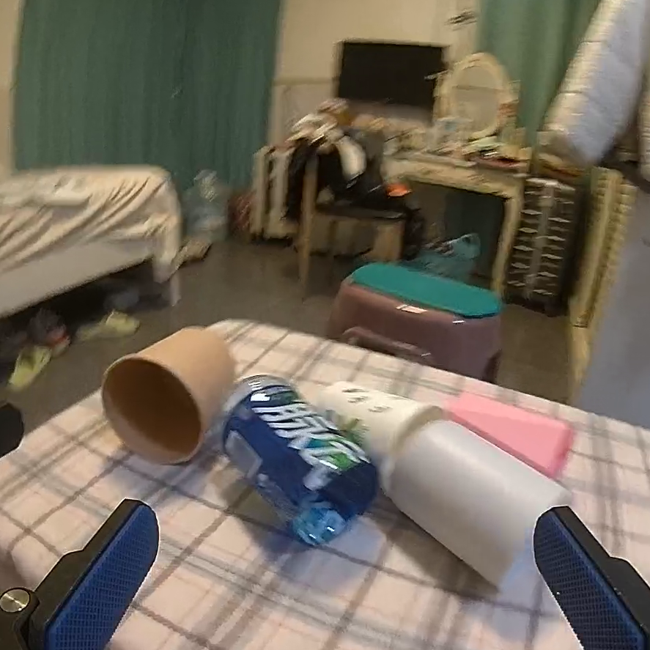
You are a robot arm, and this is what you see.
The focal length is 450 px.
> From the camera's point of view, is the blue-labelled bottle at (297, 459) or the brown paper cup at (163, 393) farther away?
The brown paper cup sits farther back.
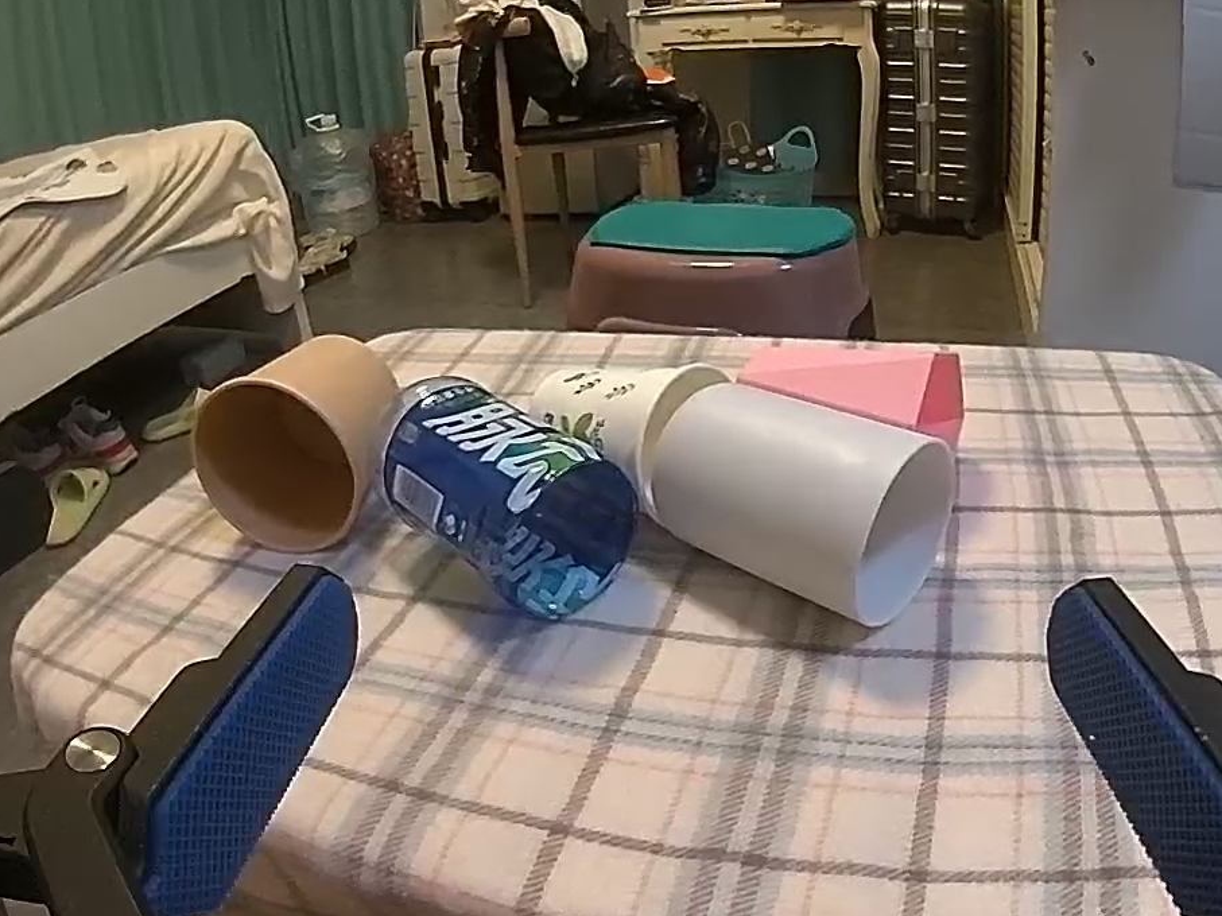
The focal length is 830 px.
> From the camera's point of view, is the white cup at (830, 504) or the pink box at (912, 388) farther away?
The pink box sits farther back.
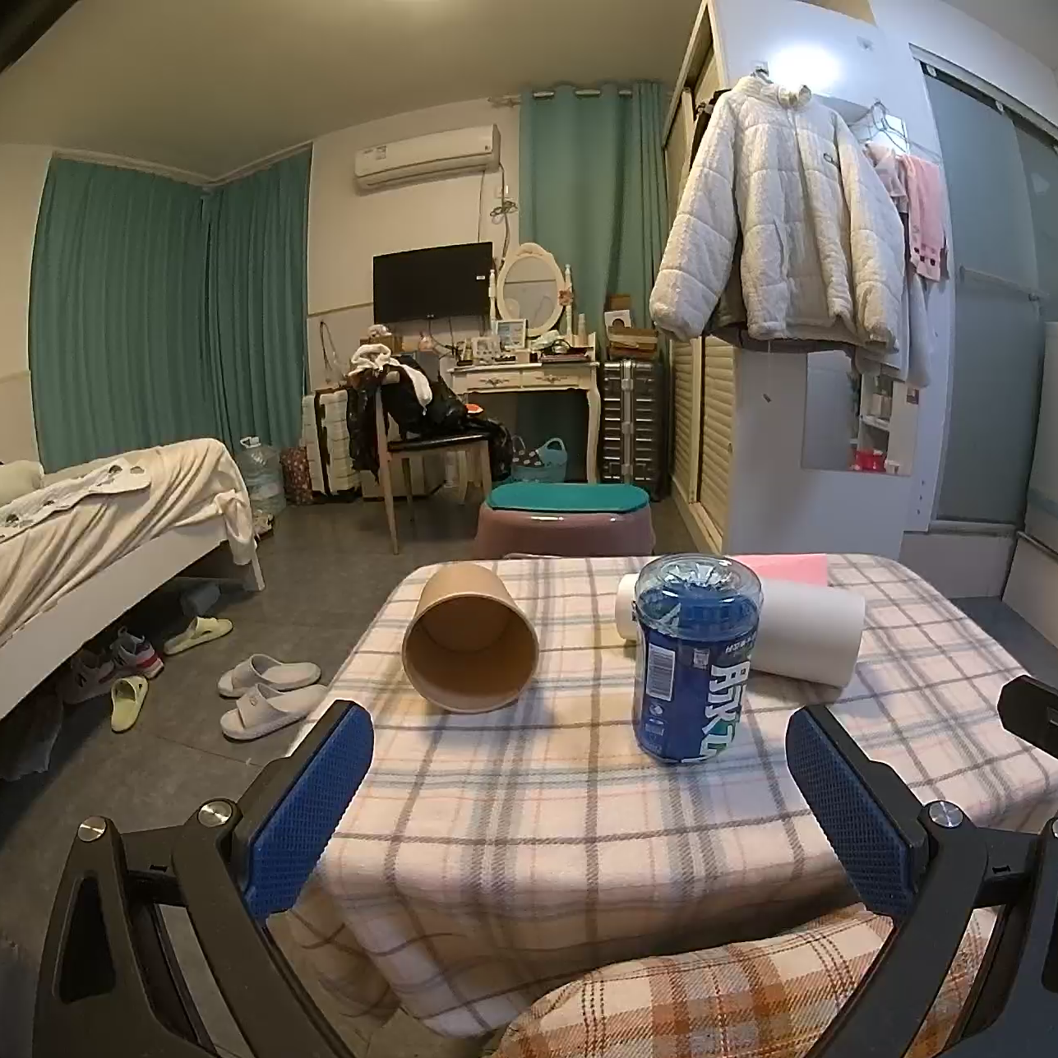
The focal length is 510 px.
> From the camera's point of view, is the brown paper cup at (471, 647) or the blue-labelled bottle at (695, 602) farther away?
The brown paper cup sits farther back.
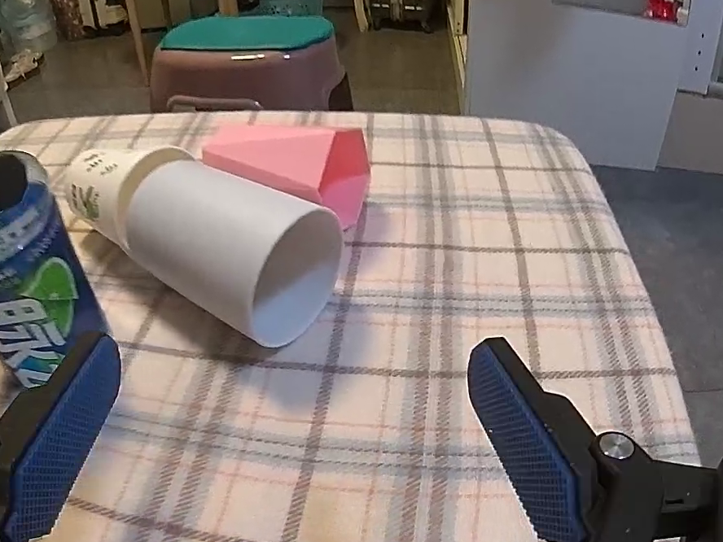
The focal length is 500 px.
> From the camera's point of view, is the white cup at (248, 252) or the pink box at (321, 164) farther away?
The pink box sits farther back.
